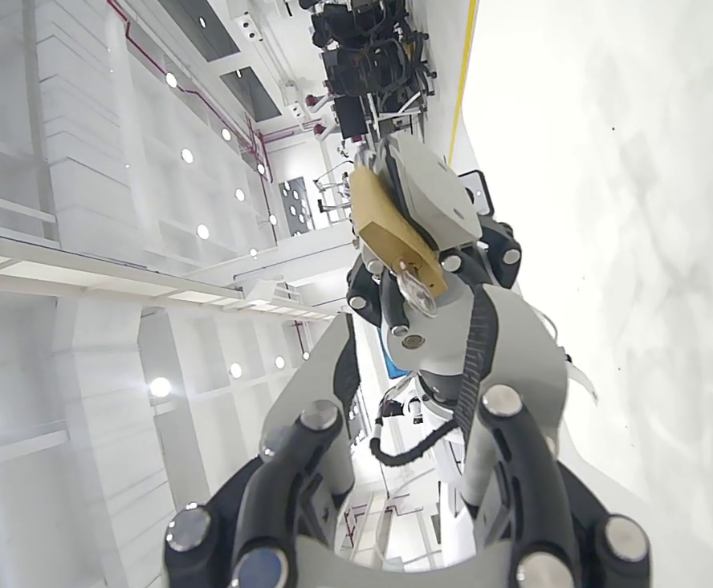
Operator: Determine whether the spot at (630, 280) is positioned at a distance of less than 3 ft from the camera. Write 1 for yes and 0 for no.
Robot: 1
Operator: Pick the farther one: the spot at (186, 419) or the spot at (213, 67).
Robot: spot at (213, 67)
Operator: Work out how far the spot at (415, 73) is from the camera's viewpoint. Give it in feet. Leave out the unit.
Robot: 15
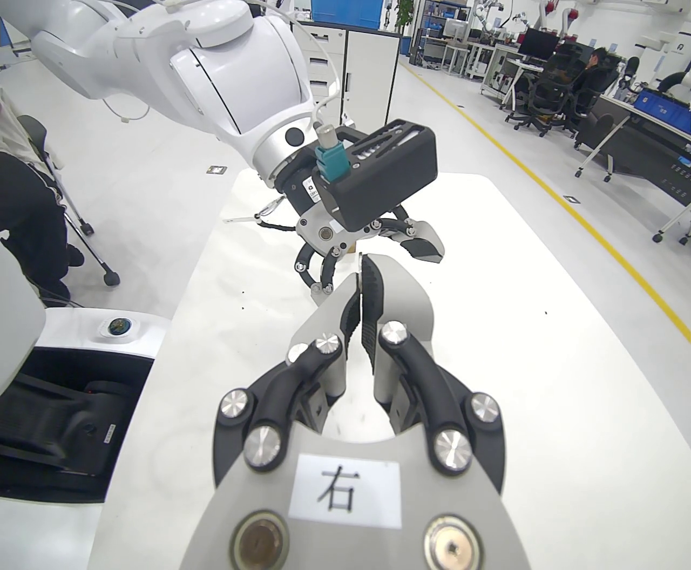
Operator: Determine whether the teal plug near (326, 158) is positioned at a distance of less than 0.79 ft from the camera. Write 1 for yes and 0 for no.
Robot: 1
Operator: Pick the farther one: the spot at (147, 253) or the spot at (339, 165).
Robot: spot at (147, 253)
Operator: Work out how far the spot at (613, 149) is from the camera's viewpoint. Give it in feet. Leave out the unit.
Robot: 8
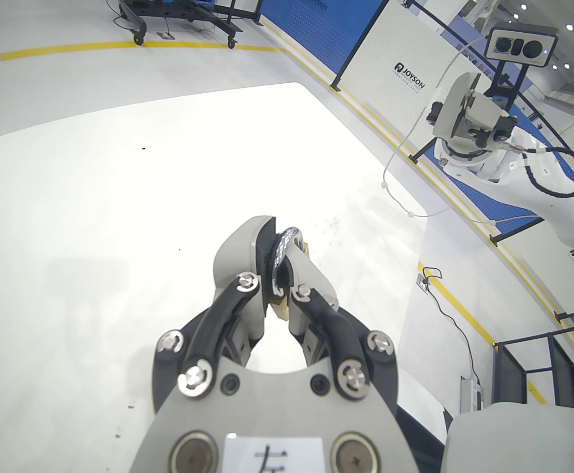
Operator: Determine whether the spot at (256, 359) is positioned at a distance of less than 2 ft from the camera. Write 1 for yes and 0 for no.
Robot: 1
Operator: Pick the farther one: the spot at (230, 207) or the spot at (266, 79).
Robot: spot at (266, 79)
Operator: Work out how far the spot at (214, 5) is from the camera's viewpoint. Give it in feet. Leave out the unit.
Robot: 7
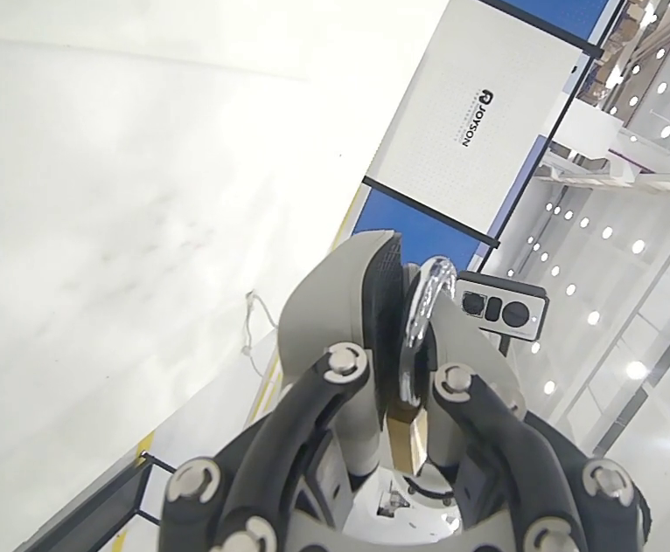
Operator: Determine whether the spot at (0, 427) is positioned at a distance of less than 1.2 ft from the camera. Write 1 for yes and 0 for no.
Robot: 1
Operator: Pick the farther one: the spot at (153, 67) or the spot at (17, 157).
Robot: spot at (153, 67)
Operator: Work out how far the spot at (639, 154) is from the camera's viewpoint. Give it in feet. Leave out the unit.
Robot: 19
